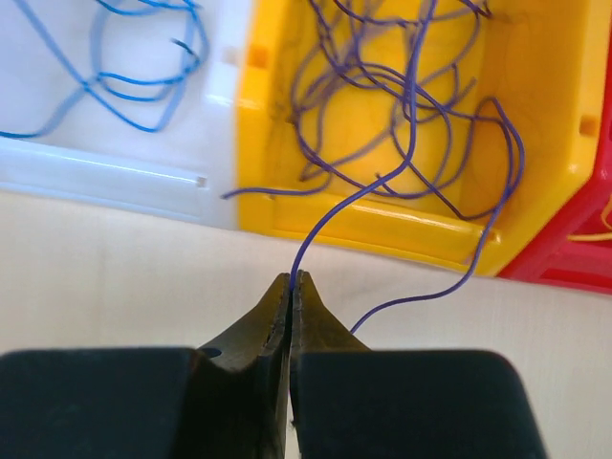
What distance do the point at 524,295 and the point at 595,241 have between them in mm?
61

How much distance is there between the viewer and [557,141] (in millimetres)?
133

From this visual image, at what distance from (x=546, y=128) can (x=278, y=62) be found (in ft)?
0.331

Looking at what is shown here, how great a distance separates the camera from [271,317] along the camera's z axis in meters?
0.096

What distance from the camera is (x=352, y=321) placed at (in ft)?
0.668

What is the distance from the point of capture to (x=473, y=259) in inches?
6.52

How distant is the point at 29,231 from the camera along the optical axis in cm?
19.7

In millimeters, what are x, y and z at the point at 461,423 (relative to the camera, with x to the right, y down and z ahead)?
(12, 15, 30)

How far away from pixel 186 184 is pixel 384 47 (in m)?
0.131

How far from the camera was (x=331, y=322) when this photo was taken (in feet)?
0.304

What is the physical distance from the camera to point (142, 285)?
0.653 feet

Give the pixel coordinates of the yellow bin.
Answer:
(382, 229)

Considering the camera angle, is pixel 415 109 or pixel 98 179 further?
pixel 415 109

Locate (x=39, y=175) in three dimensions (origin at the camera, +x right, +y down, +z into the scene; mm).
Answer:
(-115, -24, 160)

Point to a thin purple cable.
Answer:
[330,215]

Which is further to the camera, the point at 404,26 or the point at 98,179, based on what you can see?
the point at 404,26

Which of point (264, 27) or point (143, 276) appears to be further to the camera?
point (143, 276)

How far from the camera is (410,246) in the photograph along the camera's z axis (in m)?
0.169
